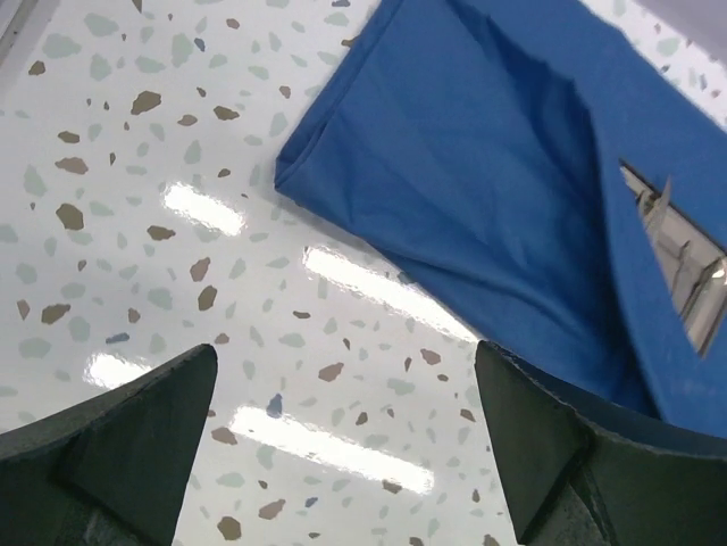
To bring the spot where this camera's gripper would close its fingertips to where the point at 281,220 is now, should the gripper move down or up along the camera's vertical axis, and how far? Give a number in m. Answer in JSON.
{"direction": "up", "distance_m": 0.070}

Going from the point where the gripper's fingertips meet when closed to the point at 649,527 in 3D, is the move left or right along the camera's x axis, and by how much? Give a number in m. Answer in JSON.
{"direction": "right", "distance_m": 0.048}

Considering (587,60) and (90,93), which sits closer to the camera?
(90,93)

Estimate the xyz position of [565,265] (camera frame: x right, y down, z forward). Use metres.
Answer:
(0.183, -0.010, 0.415)

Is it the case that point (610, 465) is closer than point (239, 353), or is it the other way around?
point (610, 465)

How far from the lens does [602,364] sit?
0.42 m

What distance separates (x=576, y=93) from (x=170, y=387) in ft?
1.47

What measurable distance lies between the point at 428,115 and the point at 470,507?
1.164 ft

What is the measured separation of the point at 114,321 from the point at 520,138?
0.38m

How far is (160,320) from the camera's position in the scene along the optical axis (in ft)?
1.09

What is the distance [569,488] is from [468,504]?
36.1 centimetres

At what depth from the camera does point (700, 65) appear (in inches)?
18.93

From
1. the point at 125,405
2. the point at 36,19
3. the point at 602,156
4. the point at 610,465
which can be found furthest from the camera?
the point at 602,156

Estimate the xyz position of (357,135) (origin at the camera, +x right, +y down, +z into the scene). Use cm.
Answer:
(-1.2, -11.8, 37.3)

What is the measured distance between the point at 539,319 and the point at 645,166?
0.20 m

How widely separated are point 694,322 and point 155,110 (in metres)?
0.53

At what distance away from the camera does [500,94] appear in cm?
40.9

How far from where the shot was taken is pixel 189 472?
125mm

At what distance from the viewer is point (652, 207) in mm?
447

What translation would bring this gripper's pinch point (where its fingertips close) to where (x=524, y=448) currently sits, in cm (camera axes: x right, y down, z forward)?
(4.5, 1.7, -4.2)

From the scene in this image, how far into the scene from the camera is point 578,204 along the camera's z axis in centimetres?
42.4

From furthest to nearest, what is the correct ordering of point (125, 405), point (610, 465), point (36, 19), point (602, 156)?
1. point (602, 156)
2. point (36, 19)
3. point (125, 405)
4. point (610, 465)

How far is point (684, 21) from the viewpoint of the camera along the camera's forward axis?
466mm

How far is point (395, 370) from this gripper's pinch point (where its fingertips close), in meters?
0.24

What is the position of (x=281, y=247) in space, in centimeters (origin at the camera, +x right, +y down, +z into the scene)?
(-7.2, -2.4, 35.7)

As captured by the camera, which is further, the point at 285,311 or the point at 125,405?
the point at 285,311

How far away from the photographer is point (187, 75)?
34.0 centimetres
